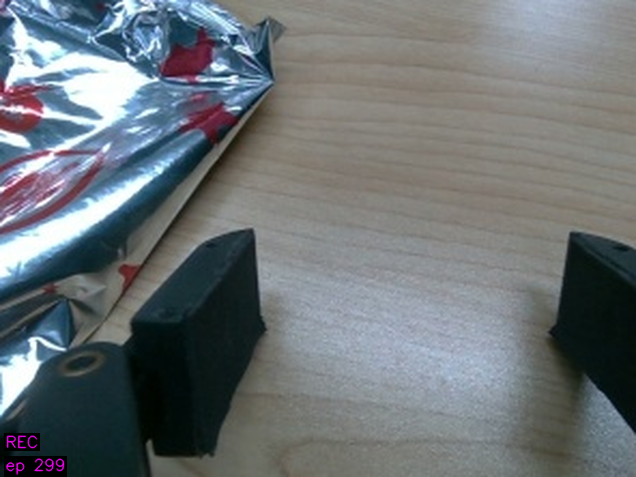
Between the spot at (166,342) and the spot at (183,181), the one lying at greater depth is the spot at (183,181).
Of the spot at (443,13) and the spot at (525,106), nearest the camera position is the spot at (525,106).
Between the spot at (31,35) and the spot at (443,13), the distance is 0.13 m.
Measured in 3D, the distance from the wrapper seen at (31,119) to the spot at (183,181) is 0.05 m.
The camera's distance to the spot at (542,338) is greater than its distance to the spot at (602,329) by 0.03 m.
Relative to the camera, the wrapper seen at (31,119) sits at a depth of 0.13 m.
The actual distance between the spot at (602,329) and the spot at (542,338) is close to 0.03 m.
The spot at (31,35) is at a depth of 0.14 m.
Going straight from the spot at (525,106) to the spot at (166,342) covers 0.12 m.
